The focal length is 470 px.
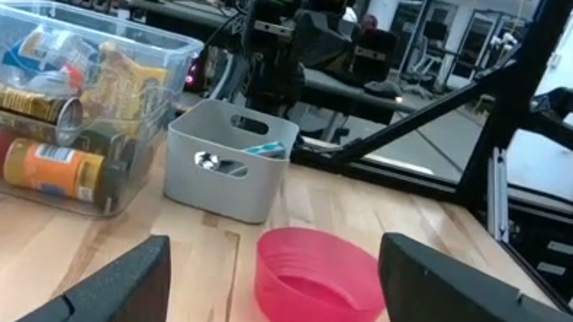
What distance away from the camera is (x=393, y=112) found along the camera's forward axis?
4.069 ft

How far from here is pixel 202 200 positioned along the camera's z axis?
518mm

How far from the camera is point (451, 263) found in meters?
0.091

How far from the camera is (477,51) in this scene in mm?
4353

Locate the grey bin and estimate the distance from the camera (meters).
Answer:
(228, 160), 0.521 meters

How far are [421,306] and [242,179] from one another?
1.399 feet

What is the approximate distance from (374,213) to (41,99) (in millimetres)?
439

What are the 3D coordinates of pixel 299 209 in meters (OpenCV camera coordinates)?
(0.015, 0.061, 0.599)

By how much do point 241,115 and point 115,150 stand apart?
253mm

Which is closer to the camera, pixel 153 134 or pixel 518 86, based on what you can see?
pixel 153 134

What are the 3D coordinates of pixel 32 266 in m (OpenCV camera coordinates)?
(-0.197, 0.082, 0.344)

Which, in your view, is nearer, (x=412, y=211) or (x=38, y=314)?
(x=38, y=314)

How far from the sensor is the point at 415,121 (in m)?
0.757

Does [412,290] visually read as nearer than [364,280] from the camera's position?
Yes

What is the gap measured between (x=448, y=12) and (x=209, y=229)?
14.198 ft

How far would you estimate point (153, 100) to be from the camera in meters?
0.614

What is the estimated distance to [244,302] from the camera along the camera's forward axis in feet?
1.266

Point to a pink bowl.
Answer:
(315, 286)

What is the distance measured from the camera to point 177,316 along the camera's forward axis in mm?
344
